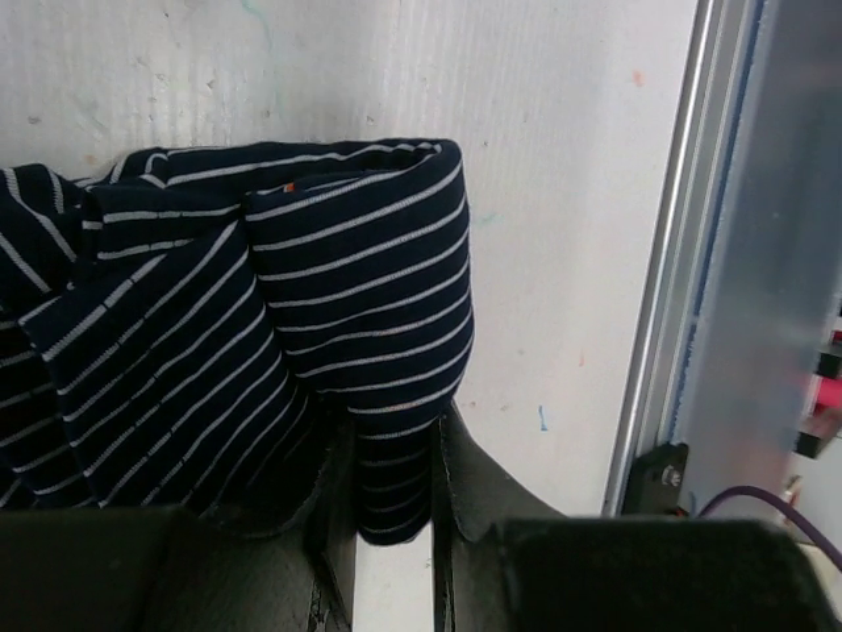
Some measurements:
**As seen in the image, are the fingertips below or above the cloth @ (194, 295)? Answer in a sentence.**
In the image, the fingertips are below the cloth @ (194, 295).

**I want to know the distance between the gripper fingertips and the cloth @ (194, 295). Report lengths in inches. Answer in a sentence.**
The cloth @ (194, 295) lies roughly 2.7 inches from the fingertips.

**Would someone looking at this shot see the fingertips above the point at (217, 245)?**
No.

